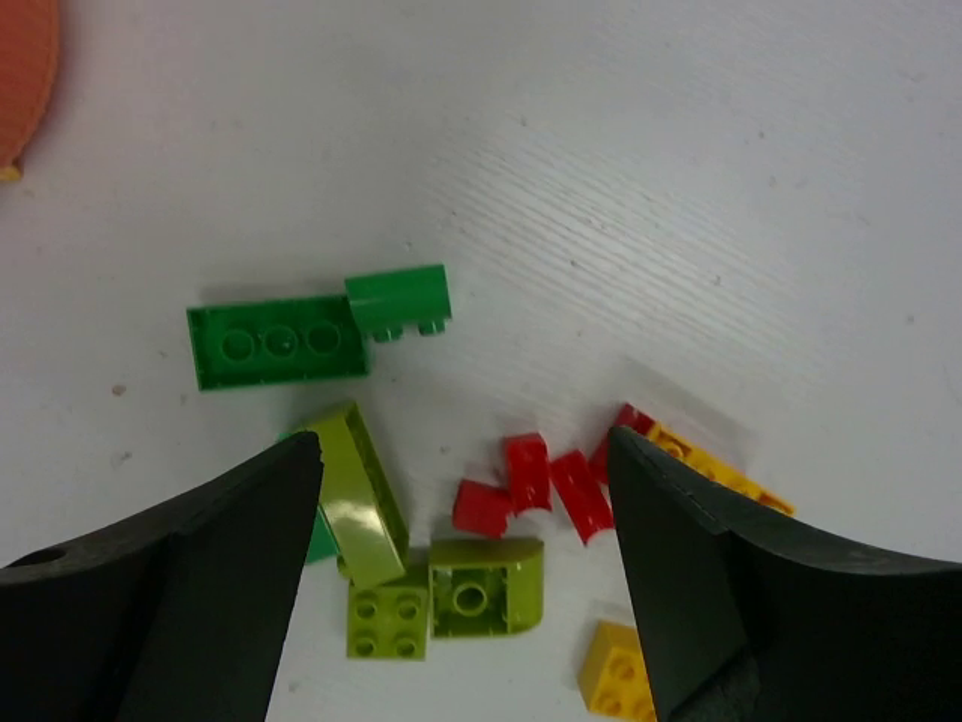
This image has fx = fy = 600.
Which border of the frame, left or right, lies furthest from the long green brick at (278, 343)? right
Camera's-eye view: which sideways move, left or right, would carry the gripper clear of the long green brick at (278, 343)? right
